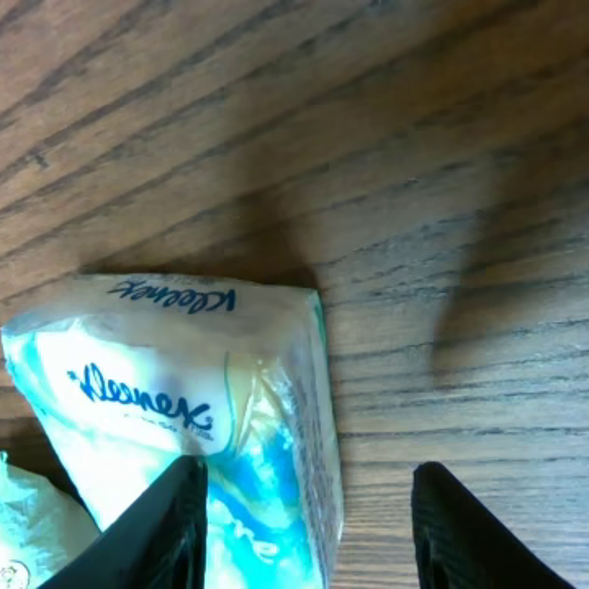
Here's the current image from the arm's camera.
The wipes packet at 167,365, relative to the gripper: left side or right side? left
